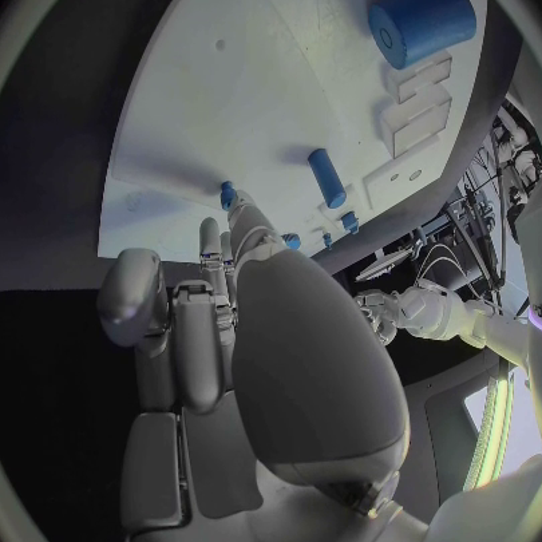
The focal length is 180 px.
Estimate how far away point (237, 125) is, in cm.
9.5
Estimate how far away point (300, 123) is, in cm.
10.8
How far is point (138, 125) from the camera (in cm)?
6.6
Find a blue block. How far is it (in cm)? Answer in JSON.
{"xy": [331, 185], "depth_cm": 11.6}
